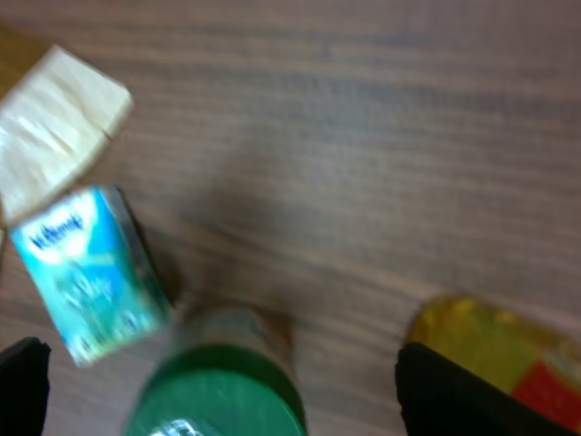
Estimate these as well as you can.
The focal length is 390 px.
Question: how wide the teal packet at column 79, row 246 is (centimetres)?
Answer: About 5.3 centimetres.

